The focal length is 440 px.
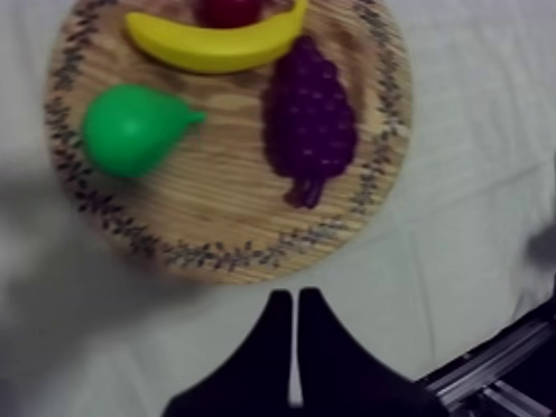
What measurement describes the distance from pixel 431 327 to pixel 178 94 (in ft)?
1.077

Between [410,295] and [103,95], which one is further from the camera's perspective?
[410,295]

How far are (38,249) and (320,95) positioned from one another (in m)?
0.264

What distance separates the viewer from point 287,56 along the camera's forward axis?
340 millimetres

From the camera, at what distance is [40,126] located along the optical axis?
0.322 m

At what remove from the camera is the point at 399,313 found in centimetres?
40.2

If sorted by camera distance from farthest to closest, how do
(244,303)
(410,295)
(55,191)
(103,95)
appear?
1. (410,295)
2. (244,303)
3. (55,191)
4. (103,95)

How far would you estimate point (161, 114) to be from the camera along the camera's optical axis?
29.6 centimetres

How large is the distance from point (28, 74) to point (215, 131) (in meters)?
0.176

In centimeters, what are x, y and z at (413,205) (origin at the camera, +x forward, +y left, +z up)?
(39.9, -12.8, 0.3)

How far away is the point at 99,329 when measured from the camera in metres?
0.341

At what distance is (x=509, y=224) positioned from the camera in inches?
16.87

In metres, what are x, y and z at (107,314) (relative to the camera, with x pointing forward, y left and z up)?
(0.342, 0.146, -0.090)

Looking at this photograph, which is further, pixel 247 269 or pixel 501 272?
pixel 501 272

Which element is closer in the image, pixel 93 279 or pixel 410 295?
pixel 93 279

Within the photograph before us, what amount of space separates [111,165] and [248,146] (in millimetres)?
118

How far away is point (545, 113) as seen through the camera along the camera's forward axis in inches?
17.24

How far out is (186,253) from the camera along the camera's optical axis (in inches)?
13.62

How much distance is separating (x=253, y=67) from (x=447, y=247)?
0.833 feet

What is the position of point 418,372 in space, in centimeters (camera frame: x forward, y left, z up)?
(41.2, -14.6, -17.1)

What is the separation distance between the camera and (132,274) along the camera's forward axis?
0.346 meters

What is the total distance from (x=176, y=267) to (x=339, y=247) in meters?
0.139

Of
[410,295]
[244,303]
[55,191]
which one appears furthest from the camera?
[410,295]
